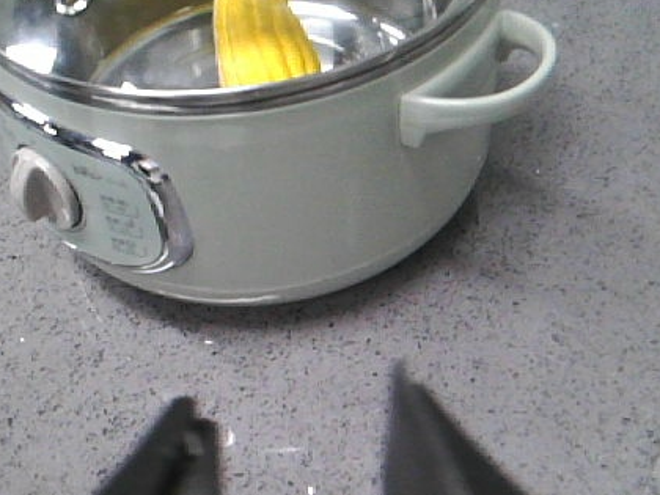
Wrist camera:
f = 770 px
So how far is the surface at (414, 107) from the surface at (459, 387)? Give it in centimetres.
Answer: It's about 13.0 centimetres.
How far is the surface at (357, 11) from where the picture was taken? Give it in centimetres.
Answer: 44.5 centimetres or so.
The surface at (459, 387) nearer to the lens than the surface at (32, 68)?
Answer: No.
Estimate depth: the surface at (85, 426). Give it in centimetres.
Answer: Its depth is about 34.2 centimetres.
Need depth of the surface at (107, 392) from the camera. Give it in centimetres.
Answer: It's roughly 35.4 centimetres from the lens.
Camera distance of the surface at (99, 359)? Give it in centimetres.
Answer: Around 36.6 centimetres.
Looking at this photo, what's the depth of the surface at (414, 107)? Give it in centimetres.
Answer: 29.4 centimetres.
Let me check the distance from the surface at (85, 426) to the surface at (107, 392). Give it in centimetres.
Answer: It's about 1.9 centimetres.
